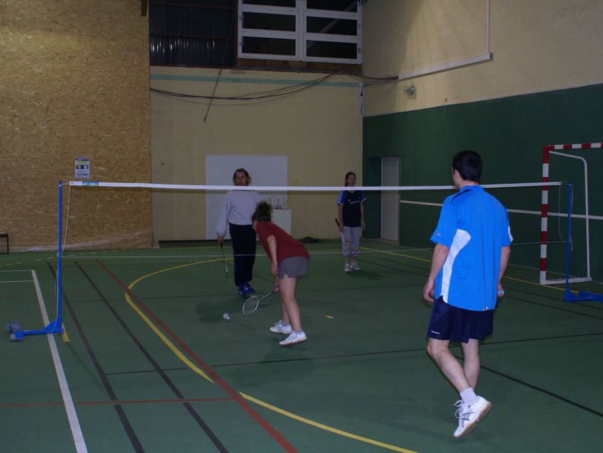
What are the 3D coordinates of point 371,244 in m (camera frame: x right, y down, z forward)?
(1.95, 0.51, 18.14)

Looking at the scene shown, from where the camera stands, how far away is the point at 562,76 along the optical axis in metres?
12.5

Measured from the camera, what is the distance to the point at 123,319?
8.65 m

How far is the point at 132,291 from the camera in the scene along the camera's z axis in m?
10.6

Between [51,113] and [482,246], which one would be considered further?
[51,113]

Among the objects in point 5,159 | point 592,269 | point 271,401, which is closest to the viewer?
point 271,401

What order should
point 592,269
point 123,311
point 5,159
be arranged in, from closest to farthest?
1. point 123,311
2. point 592,269
3. point 5,159

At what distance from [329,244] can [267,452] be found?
543 inches

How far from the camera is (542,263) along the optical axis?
11229 millimetres

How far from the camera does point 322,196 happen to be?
1903 cm

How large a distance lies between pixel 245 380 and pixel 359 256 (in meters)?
9.78

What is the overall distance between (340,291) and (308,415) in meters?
5.64

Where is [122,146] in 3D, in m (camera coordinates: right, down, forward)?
(-4.58, -2.04, 16.65)

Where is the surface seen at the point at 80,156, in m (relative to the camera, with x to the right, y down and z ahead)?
(-5.54, -1.76, 16.35)

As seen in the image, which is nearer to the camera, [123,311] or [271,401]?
[271,401]

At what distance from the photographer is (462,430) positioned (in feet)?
15.4

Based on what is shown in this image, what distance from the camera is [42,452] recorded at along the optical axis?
4.55 metres

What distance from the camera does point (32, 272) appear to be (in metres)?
12.7

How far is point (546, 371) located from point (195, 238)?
13418 millimetres

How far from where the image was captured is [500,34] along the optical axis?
13.9m

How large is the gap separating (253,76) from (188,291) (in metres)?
9.66

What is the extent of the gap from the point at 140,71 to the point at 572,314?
478 inches

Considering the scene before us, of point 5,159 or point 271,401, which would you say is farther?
point 5,159
